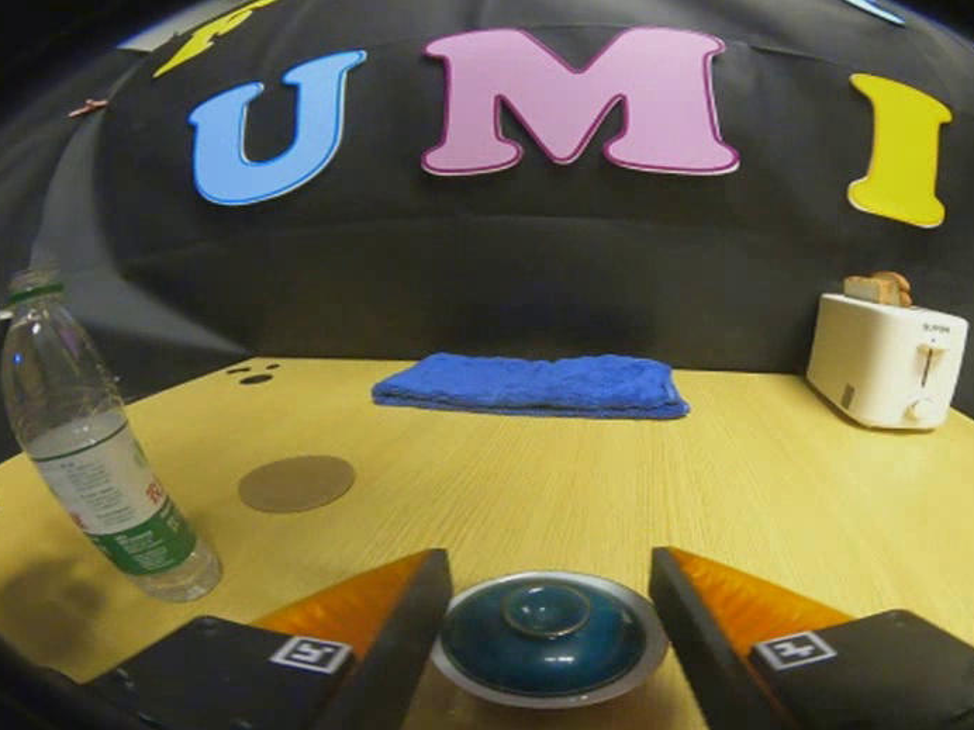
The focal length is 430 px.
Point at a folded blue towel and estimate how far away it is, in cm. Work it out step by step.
Pixel: (529, 387)
Edge pixels: (380, 382), (677, 388)
Span in pixels = √((677 − 380)² + (388 − 382)²) = 297 px
Actual span ≈ 32.4 cm
Distance from the camera = focal length × actual span ÷ span in pixels = 430 × 32.4 ÷ 297 = 46.9 cm
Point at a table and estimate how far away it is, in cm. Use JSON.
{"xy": [842, 494], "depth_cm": 26.6}
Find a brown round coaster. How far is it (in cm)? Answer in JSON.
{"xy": [294, 481], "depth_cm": 29.0}
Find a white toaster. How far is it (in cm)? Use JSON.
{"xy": [886, 360], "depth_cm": 32.8}
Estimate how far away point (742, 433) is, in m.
0.38
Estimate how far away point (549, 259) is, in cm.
49.2
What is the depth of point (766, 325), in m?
0.51
